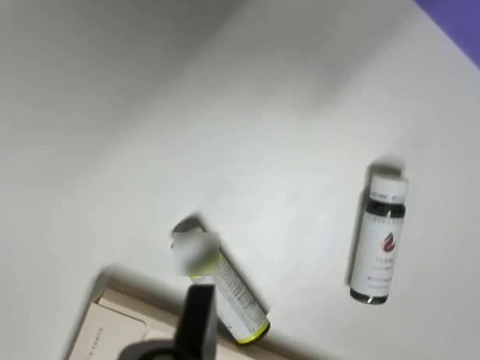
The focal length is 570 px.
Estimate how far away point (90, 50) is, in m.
0.32
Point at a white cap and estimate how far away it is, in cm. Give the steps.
Pixel: (389, 185)
Opposite edges: (370, 186), (407, 192)
Span in pixels = sqrt((407 - 370)**2 + (192 - 186)**2) = 37 px
Real span ~ 2.2 cm
Depth = focal length * real span / span in pixels = 570 * 2.2 / 37 = 33.9 cm
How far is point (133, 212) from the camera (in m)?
0.35
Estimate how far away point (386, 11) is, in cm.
32.2
